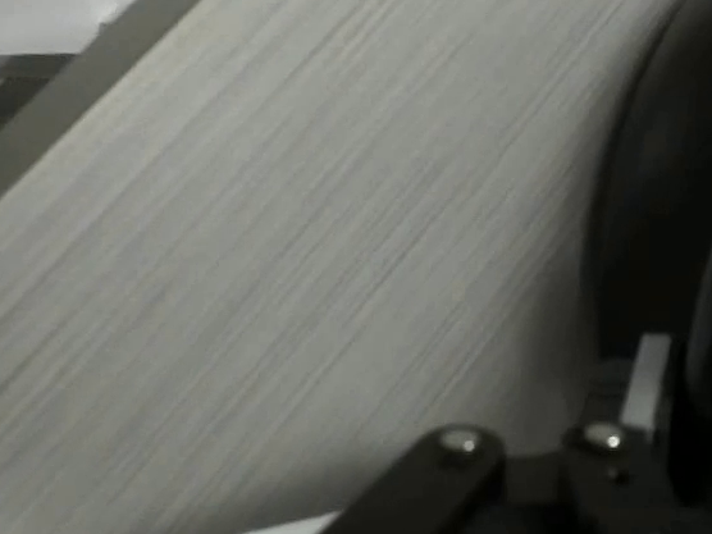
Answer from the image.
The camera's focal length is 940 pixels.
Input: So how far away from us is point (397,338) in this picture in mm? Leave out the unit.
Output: 241
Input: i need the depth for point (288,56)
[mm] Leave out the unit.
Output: 214
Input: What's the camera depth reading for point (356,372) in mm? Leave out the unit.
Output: 236
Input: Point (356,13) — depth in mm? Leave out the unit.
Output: 221
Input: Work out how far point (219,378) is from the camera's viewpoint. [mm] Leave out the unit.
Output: 217
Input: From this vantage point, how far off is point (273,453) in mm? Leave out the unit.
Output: 227
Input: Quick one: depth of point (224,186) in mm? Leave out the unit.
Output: 211
